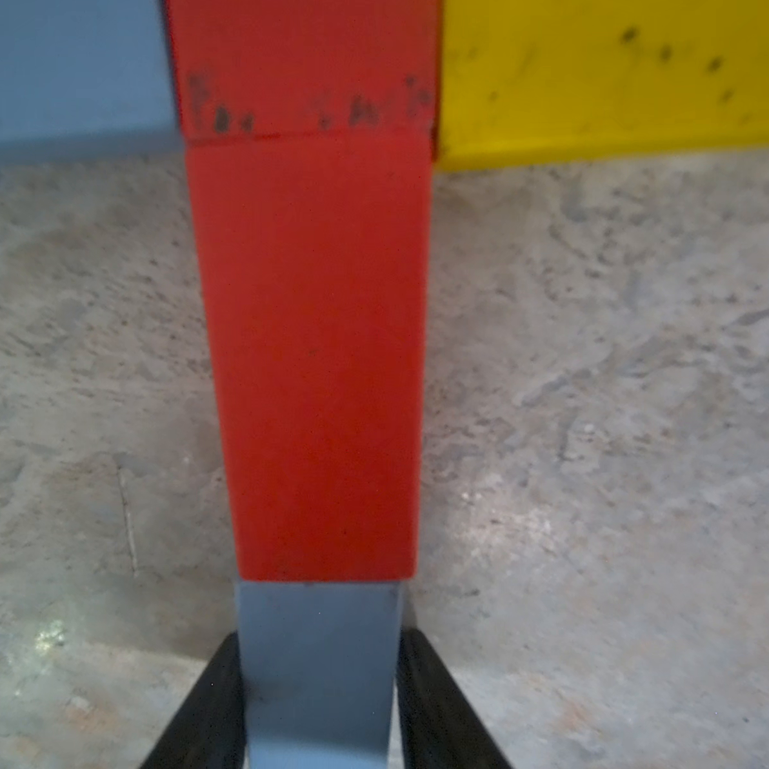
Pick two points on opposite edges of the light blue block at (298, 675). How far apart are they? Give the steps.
Actual span ~ 2.8 cm
Endpoints: (242, 675), (394, 675)
Apparent span = 394 - 242 = 152 px
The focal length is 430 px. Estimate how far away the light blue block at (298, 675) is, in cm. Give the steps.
Depth = focal length * actual span / apparent span = 430 * 2.8 / 152 = 7.9 cm
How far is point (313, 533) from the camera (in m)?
0.070
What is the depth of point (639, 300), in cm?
6.6
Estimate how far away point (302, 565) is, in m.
0.072
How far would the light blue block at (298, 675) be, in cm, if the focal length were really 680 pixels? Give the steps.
Depth = focal length * actual span / apparent span = 680 * 2.8 / 152 = 12.5 cm
